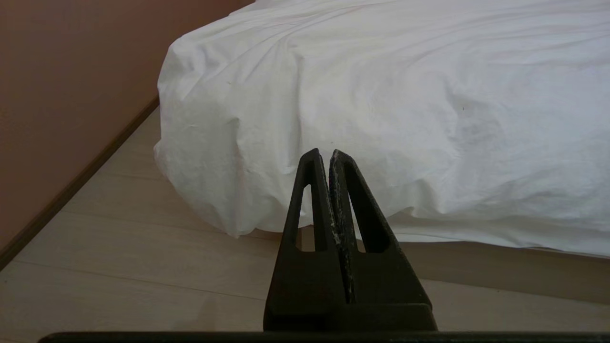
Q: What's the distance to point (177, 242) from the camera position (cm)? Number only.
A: 97.7
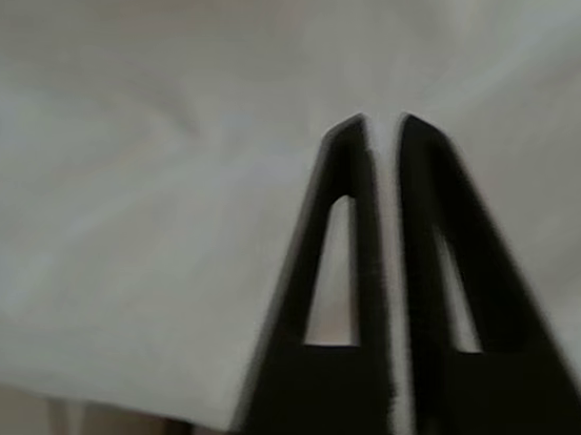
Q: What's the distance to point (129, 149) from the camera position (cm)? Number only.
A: 14.5
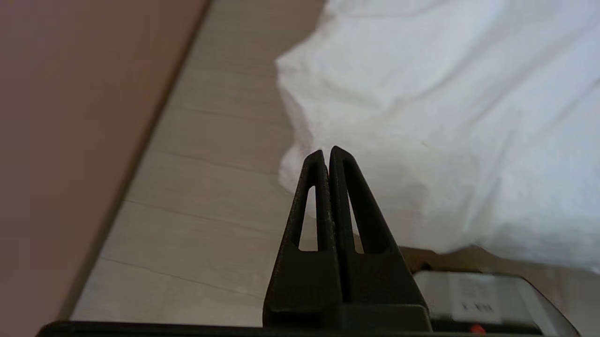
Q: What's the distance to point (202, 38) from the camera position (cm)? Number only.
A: 126.5
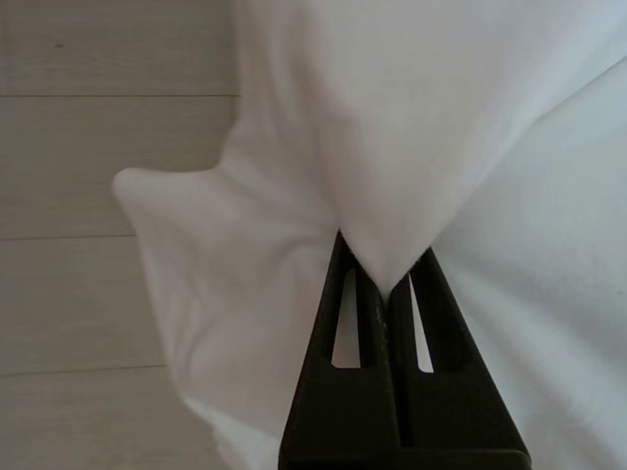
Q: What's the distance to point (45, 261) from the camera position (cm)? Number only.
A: 66.6
